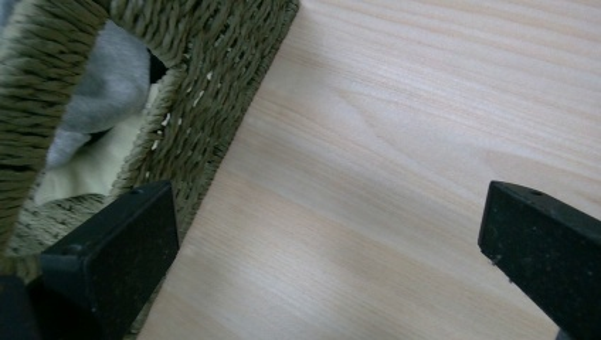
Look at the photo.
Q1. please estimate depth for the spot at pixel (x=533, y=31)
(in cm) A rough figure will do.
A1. 16 cm

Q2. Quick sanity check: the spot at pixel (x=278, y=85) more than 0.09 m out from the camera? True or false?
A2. True

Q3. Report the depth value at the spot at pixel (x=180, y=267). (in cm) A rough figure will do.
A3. 18 cm

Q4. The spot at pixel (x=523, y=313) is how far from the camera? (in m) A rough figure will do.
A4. 0.14 m

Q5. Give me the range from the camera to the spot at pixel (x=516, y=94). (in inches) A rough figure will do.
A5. 6 in

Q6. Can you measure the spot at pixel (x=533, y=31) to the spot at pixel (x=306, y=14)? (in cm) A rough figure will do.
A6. 12 cm

